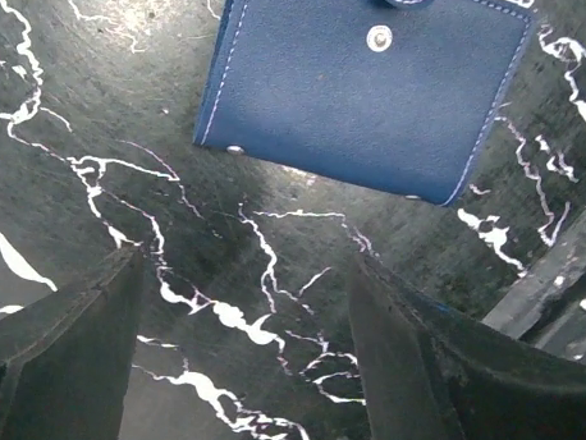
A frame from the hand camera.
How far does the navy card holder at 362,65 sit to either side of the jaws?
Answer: Right: 4.2cm.
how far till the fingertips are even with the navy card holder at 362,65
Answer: 7.8cm.
